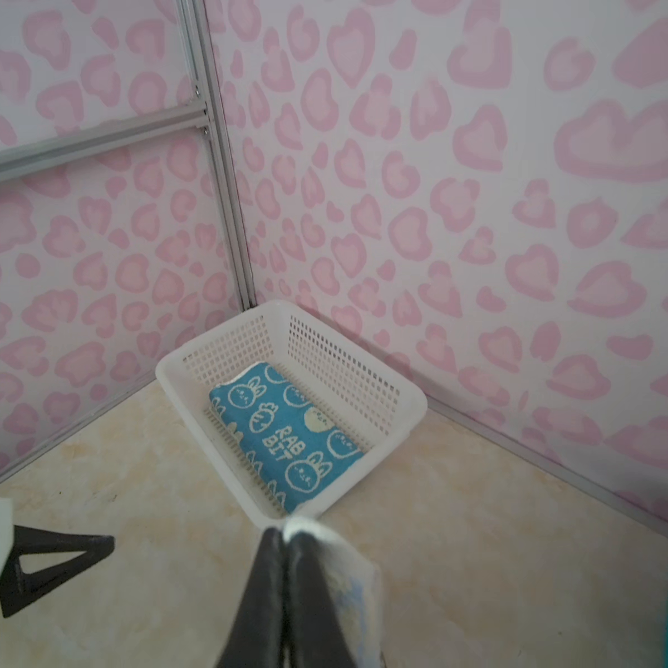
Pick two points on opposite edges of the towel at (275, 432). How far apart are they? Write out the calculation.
Physical span ≈ 12.8 cm
Opposite edges: (246, 457), (310, 403)
Span in pixels = sqrt((310 - 246)^2 + (457 - 403)^2) = 84 px
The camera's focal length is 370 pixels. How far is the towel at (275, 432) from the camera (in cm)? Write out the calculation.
Depth = focal length * physical span / span in pixels = 370 * 12.8 / 84 = 56.4 cm
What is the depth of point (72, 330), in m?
0.674
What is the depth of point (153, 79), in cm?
62.3
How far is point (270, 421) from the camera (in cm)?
58.9
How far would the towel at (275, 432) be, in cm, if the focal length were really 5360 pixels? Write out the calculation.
Depth = focal length * physical span / span in pixels = 5360 * 12.8 / 84 = 816.8 cm
